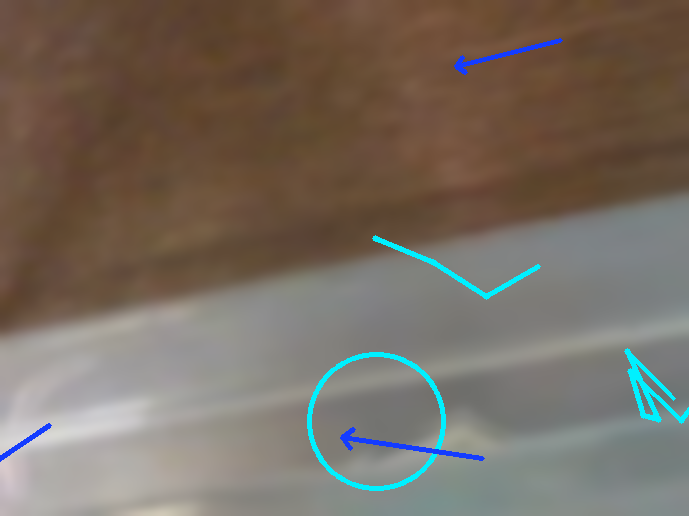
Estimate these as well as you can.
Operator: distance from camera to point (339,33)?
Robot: About 0.119 m
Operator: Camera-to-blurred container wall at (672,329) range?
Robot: About 0.117 m
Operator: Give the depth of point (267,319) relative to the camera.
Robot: About 0.131 m
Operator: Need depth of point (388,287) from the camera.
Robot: About 0.125 m
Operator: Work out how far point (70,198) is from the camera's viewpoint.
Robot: About 0.134 m
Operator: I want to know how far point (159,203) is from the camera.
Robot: About 0.131 m
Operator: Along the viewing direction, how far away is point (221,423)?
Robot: About 0.138 m
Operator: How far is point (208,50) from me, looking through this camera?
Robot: About 0.124 m
